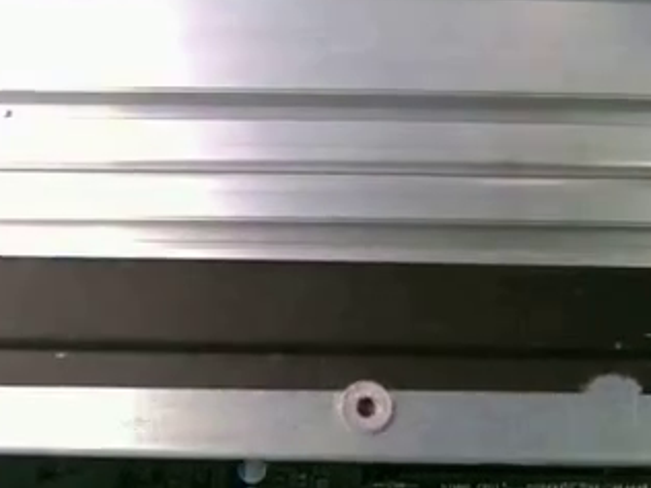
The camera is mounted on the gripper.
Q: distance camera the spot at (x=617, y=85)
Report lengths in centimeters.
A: 25.6 centimeters.
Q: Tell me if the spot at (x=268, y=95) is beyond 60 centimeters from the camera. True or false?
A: false
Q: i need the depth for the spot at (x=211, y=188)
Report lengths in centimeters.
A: Around 26.4 centimeters.
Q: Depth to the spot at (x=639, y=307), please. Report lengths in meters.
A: Approximately 0.073 meters.
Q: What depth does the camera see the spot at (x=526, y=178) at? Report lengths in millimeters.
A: It's about 257 millimeters away.
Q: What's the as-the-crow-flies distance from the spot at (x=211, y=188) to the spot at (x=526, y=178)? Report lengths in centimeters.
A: About 9.9 centimeters apart.
